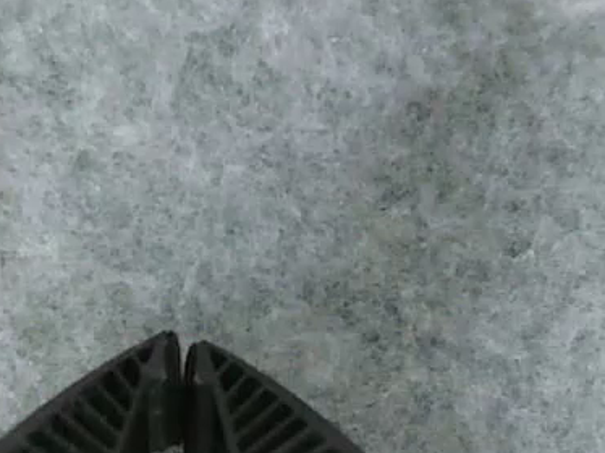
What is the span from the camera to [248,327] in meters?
0.140

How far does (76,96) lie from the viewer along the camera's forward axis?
134 mm

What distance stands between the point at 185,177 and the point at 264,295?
0.027 meters

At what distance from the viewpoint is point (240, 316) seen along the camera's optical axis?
0.457ft

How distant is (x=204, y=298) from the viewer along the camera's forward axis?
138 mm

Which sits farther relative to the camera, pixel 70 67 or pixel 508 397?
pixel 508 397

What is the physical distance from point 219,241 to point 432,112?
51 mm

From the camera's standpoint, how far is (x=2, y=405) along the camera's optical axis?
127 mm

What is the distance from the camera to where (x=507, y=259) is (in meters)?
0.156

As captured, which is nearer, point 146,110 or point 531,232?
point 146,110

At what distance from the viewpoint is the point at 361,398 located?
145 mm

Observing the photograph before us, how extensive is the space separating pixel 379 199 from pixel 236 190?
0.029 metres

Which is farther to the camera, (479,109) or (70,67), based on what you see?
(479,109)

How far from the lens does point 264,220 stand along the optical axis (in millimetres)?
142

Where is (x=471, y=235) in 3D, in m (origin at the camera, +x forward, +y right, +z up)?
(0.154, 0.034, -0.002)

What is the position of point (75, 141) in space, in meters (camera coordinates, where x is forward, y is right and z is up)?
(0.133, -0.042, 0.016)

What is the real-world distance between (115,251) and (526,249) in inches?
3.29

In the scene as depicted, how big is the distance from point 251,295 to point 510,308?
0.054m

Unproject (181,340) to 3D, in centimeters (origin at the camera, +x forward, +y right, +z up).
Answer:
(13.6, -2.2, -2.1)

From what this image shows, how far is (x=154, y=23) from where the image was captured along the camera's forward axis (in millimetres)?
139

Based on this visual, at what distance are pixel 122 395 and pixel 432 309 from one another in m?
0.067
